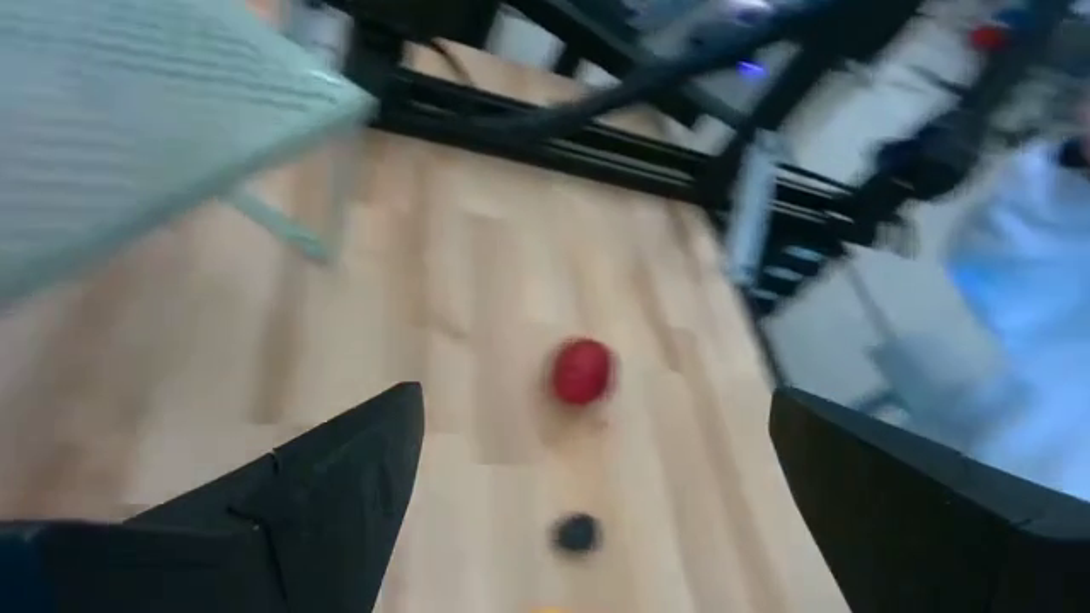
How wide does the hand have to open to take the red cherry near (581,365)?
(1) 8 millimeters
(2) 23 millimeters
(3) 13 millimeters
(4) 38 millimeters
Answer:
4
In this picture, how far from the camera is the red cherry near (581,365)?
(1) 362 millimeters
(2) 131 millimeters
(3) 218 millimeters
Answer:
1
